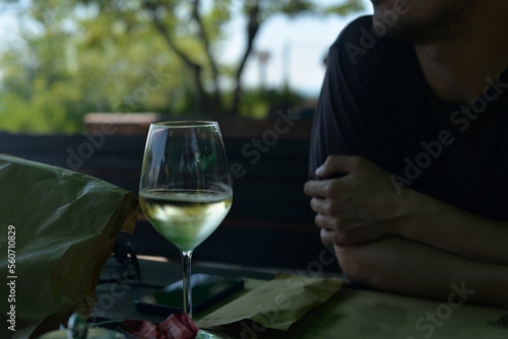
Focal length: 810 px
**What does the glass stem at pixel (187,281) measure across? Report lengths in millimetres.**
7 mm

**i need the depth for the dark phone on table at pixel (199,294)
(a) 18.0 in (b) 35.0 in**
(b)

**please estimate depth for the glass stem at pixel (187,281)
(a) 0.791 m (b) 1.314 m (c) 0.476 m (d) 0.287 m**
(a)

